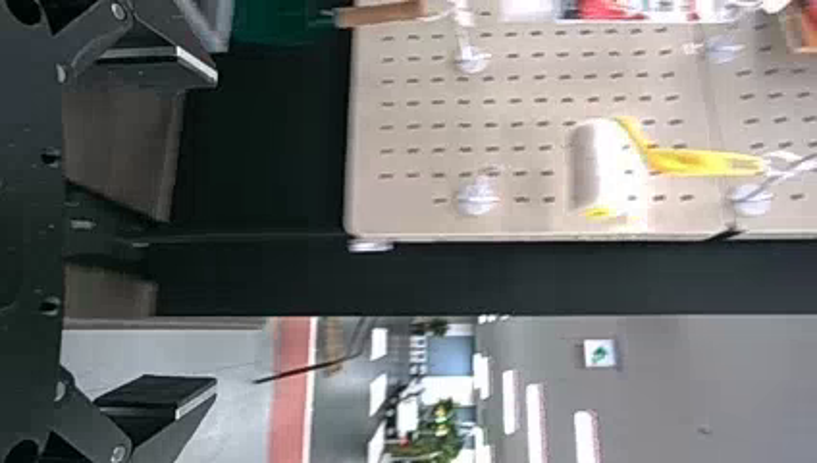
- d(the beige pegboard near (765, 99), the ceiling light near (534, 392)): 384.1 cm
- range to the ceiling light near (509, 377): 408.8 cm
